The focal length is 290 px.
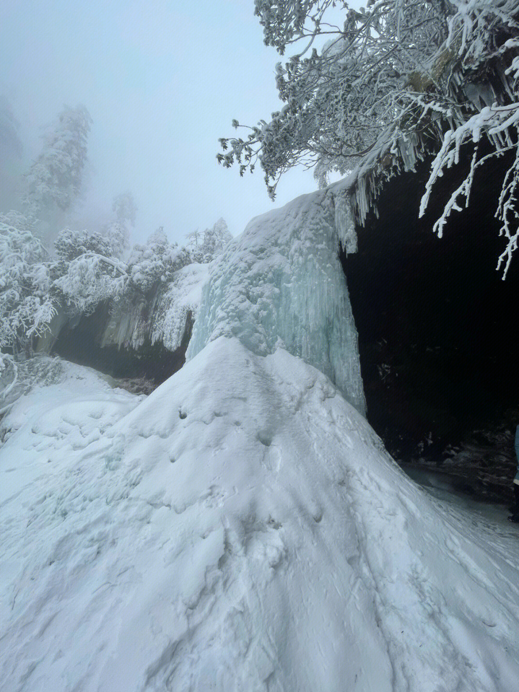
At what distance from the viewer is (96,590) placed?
1922 millimetres

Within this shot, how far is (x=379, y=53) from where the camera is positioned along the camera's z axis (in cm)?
418

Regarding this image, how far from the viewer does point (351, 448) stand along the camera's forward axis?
10.5ft

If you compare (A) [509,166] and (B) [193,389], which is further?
(A) [509,166]

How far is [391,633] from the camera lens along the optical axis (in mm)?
1896

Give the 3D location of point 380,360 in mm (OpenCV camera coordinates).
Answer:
(2919, 360, 7023)

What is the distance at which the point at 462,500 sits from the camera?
4953 mm

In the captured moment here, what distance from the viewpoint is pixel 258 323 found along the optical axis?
425 cm

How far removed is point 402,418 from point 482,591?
5542mm

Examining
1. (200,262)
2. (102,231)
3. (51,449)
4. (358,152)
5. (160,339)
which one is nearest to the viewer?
(51,449)

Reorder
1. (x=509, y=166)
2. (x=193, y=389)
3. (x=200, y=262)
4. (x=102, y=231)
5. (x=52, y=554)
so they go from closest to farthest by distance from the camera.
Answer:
(x=52, y=554) → (x=193, y=389) → (x=509, y=166) → (x=200, y=262) → (x=102, y=231)

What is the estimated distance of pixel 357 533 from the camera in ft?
8.08

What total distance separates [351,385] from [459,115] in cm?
333

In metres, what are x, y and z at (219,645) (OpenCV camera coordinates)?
(-0.23, 1.71, 1.66)

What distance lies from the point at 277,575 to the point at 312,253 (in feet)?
13.5

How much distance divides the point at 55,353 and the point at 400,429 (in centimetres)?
1379

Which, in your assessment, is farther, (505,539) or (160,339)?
(160,339)

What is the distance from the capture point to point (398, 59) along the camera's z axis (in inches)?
166

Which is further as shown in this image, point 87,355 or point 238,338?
point 87,355

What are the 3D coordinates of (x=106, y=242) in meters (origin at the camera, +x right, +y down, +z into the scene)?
(-7.45, -5.05, 14.16)

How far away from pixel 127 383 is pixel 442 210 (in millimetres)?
10116

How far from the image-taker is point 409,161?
3846 mm

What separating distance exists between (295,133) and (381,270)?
9.57 feet
